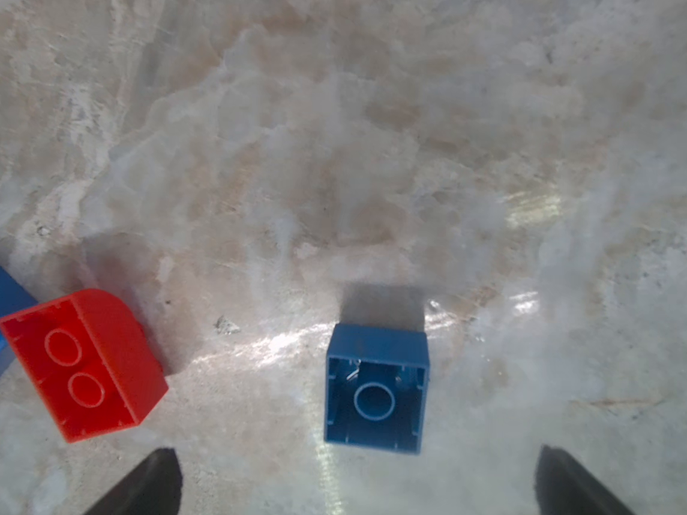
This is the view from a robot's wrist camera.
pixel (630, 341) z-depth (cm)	13
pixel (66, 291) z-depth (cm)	16
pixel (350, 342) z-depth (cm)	13
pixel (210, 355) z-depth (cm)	16
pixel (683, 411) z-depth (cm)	14
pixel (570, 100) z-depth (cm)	11
